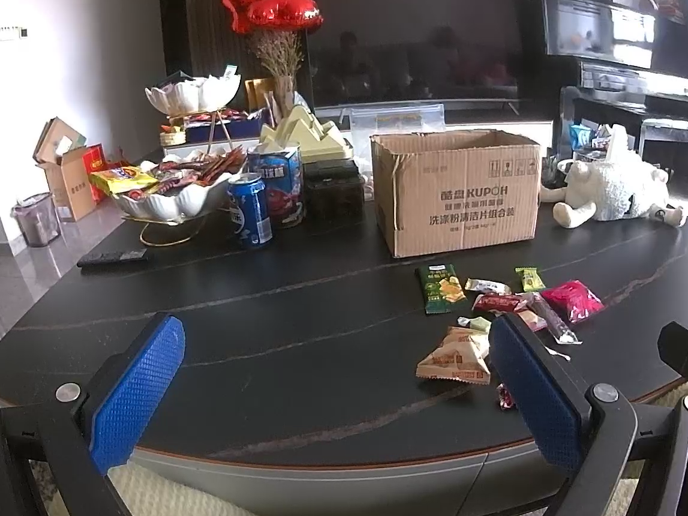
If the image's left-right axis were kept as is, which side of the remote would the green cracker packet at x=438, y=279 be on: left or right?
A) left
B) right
B)
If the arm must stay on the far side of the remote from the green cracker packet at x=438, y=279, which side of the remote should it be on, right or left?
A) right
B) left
B)
